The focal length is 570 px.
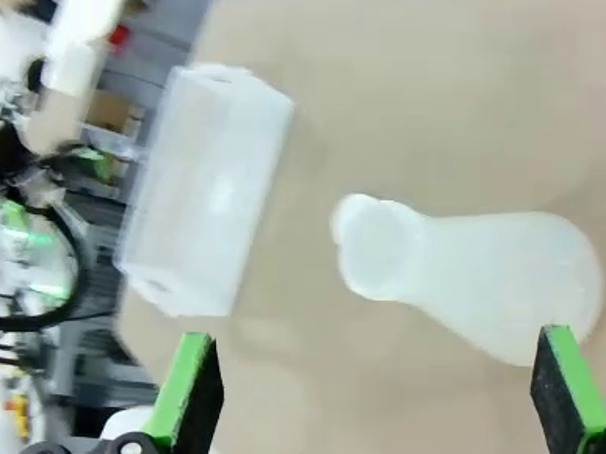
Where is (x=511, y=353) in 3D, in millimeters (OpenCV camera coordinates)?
(136, 85, 351)

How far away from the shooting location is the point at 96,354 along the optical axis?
1897 mm

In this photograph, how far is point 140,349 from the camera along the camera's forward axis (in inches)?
33.34

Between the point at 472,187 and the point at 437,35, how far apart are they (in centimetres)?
16.0

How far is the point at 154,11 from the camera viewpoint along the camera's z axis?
402.3 centimetres

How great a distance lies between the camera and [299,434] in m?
0.526

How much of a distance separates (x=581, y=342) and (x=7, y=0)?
4.122 metres

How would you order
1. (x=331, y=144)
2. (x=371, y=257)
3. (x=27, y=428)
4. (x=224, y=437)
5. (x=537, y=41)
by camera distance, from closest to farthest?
(x=371, y=257), (x=537, y=41), (x=331, y=144), (x=224, y=437), (x=27, y=428)

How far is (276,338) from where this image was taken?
58.4 centimetres

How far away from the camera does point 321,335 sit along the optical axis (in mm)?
532

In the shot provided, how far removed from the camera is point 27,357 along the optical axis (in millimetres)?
1892

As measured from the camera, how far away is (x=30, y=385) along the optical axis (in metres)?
1.786

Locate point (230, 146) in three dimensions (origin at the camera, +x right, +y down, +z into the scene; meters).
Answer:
(-0.079, -0.087, 0.609)

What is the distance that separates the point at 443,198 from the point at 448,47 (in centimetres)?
14.2

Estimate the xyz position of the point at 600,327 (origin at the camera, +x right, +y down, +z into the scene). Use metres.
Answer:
(0.189, 0.068, 0.325)

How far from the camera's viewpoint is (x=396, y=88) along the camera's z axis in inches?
20.53

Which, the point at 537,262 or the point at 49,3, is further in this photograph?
the point at 49,3

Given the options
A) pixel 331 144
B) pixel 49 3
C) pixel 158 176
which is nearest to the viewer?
pixel 331 144

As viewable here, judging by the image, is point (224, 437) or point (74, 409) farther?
point (74, 409)

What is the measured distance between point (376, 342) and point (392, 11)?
33.2 centimetres

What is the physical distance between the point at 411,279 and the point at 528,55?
262 mm

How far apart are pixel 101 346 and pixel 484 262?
183.9 centimetres

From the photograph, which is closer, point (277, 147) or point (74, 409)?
point (277, 147)
